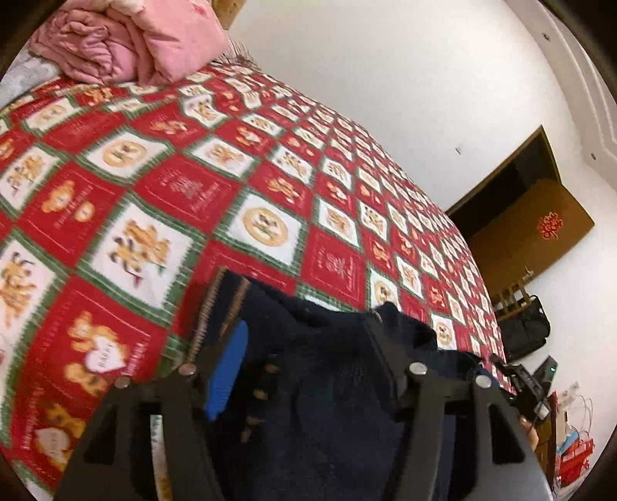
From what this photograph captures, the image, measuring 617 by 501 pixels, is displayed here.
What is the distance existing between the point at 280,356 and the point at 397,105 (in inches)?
76.40

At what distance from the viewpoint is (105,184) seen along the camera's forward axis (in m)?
0.157

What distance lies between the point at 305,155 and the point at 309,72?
1438mm

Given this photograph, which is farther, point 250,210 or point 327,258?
point 327,258

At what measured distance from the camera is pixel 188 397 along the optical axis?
0.203ft

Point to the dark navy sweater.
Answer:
(320, 393)

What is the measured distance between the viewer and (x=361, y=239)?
0.362 meters

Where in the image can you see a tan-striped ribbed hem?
(216, 304)

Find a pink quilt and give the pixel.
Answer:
[127, 42]

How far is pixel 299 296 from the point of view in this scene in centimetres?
22.5

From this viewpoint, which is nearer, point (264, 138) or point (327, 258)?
point (327, 258)

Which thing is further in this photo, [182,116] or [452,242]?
[452,242]

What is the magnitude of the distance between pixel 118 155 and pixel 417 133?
2029mm

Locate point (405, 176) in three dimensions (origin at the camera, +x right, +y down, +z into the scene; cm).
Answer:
(49.8, -41.5, 100.3)

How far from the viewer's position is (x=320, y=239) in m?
0.290

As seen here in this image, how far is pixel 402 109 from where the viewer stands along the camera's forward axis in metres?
1.426

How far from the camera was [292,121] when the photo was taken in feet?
1.687

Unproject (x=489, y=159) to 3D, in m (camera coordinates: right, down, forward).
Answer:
(1.771, -0.977, 1.542)

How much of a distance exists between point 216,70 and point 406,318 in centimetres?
76.2

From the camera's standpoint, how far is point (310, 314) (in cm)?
18.9
